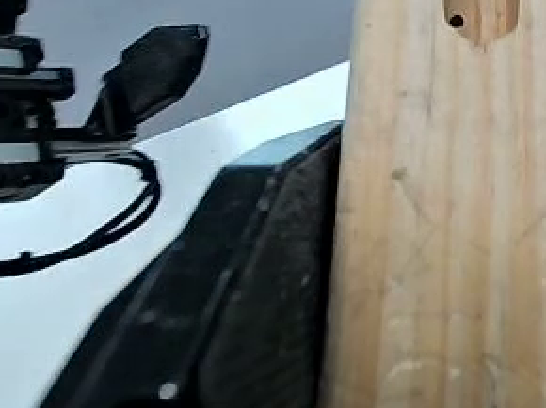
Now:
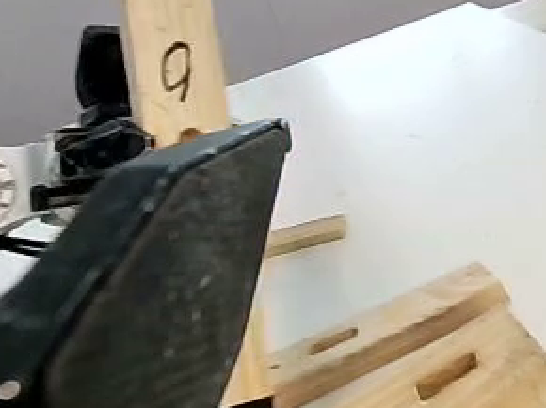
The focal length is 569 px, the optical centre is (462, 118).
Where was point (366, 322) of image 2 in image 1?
hidden
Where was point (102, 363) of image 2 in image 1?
on the gripper
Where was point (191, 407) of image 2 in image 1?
on the gripper
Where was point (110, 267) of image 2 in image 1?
on the gripper
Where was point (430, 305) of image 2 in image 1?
hidden
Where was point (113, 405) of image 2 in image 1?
on the gripper
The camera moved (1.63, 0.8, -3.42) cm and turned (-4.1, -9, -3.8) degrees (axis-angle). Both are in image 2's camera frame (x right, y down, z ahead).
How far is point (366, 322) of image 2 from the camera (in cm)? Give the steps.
In image 1: hidden, so can't triangulate
Depth ≈ 38.2 cm
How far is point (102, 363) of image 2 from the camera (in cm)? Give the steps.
In image 1: it moves with the camera, so can't triangulate
Depth ≈ 5.8 cm
